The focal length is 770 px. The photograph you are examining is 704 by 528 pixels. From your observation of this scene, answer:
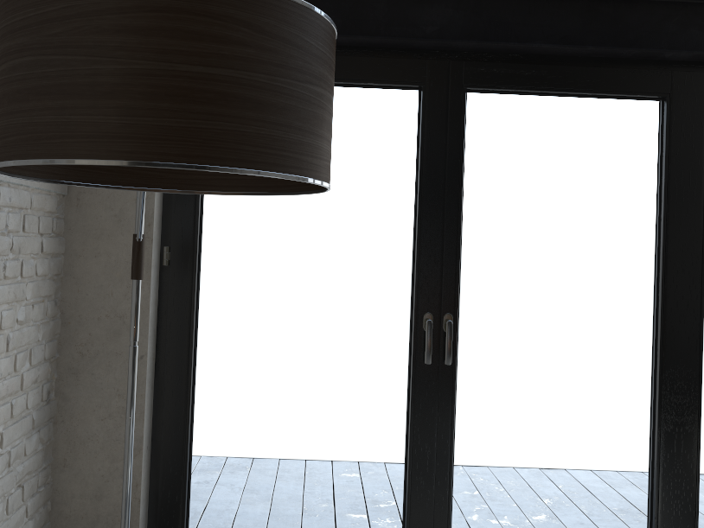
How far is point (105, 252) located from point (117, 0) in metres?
2.05

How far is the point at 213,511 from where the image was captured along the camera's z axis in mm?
4520

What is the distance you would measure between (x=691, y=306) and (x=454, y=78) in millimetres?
1345

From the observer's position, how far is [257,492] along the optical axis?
4903 mm

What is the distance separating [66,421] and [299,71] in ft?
7.41

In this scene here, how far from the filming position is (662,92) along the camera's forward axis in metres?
3.15

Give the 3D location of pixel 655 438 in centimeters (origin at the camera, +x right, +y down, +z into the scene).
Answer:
(123, 71, 319)

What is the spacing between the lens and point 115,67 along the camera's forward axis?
3.33 feet

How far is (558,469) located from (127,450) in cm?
398

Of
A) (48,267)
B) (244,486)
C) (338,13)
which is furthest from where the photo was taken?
(244,486)

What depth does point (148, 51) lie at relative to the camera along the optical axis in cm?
102

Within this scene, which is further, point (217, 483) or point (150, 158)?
point (217, 483)

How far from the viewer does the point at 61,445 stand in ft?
9.67

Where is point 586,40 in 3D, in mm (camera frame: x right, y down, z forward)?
(954, -911, 3092)

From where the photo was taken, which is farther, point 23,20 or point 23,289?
point 23,289

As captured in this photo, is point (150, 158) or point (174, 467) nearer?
point (150, 158)

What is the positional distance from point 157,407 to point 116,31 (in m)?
2.32

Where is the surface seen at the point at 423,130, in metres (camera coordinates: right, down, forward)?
(0.29, -0.55, 3.11)

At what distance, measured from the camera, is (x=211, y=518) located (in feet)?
14.4

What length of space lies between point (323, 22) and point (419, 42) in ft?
6.31

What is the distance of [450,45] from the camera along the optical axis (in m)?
3.04

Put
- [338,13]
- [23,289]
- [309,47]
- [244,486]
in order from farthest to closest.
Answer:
[244,486] > [338,13] > [23,289] > [309,47]

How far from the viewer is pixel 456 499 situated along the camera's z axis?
4962mm
